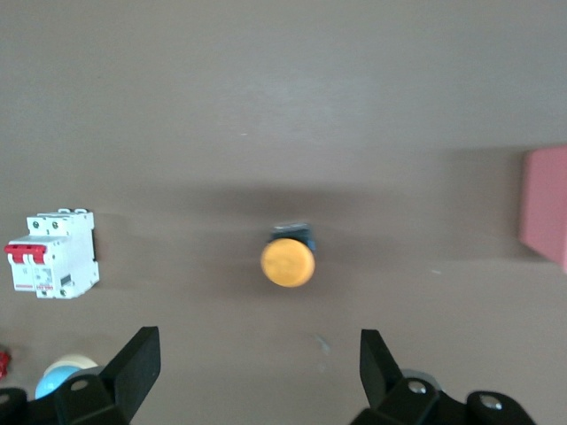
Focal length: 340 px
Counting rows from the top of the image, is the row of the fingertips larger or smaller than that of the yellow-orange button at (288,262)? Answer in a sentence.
The row number is larger for the fingertips.
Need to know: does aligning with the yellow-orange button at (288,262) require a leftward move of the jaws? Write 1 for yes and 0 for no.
0
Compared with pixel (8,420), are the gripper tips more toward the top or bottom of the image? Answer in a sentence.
The gripper tips are nearer the top of the image than pixel (8,420).
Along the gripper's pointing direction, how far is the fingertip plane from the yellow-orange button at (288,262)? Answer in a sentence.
Ignoring sideways offset, the yellow-orange button at (288,262) is ahead of the fingertips along the gripper's axis by 109 millimeters.
